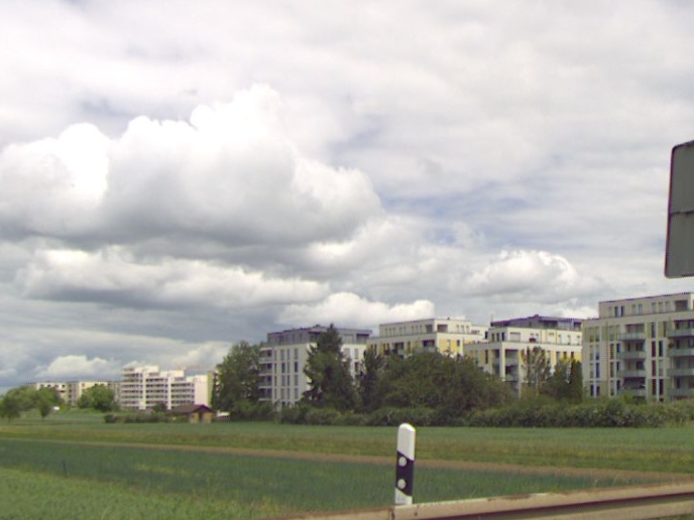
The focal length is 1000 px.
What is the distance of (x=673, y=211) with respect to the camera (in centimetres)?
1165

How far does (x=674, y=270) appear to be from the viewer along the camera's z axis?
37.7 feet

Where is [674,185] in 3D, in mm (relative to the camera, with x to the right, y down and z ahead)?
(3807, -816, 11661)

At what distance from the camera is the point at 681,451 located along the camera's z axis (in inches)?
1991

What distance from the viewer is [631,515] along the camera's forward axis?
27.5ft

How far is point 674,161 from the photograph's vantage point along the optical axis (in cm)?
1171

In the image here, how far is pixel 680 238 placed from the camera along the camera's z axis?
453 inches

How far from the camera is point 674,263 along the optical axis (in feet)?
37.8

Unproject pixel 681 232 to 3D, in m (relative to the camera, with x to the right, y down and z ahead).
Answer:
(3.85, -0.29, 11.49)

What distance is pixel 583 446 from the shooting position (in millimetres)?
56334

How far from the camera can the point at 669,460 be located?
46.2 m
